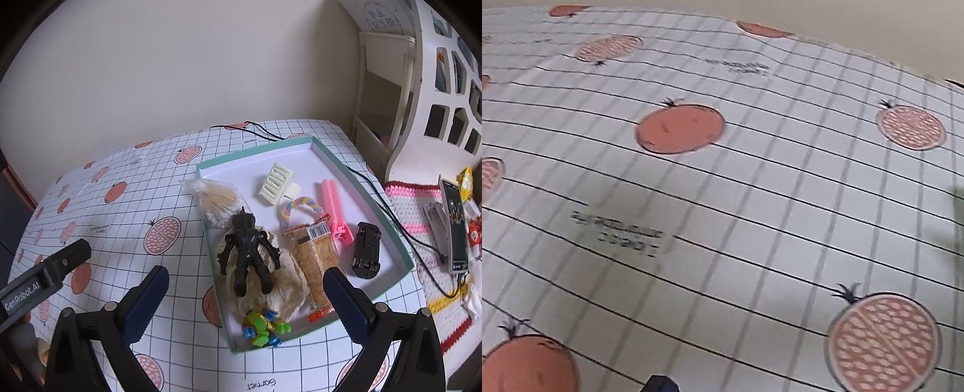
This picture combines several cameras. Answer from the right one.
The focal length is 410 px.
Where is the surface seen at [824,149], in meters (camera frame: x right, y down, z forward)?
(0.075, -0.037, 0.302)

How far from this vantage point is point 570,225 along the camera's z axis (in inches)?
9.89

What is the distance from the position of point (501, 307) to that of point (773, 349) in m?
0.162

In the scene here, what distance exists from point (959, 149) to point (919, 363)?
21.3cm

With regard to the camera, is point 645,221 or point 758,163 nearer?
point 645,221

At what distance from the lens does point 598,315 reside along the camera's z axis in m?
0.209

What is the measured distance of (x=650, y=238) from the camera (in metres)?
0.243

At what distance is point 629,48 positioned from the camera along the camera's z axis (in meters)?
0.416

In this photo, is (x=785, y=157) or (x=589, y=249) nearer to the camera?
(x=589, y=249)

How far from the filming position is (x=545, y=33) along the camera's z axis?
0.465 m

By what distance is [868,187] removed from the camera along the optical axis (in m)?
0.275

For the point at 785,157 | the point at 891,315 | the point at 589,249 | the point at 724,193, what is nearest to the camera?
the point at 891,315

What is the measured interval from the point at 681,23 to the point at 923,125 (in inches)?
11.62

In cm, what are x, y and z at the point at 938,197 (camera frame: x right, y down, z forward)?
(15.6, -0.3, 27.0)

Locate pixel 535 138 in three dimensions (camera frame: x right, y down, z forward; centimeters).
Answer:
(-15.9, -5.3, 31.5)

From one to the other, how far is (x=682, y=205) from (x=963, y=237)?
0.192 metres

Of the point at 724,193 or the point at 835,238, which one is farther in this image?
the point at 724,193

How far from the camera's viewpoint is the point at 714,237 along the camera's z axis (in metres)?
0.243

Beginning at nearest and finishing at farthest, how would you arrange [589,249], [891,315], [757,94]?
[891,315] → [589,249] → [757,94]

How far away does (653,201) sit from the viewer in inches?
10.37

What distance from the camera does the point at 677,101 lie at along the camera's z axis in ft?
1.125

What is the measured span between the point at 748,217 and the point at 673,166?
0.227 feet

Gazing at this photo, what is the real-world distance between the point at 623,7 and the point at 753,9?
0.575ft
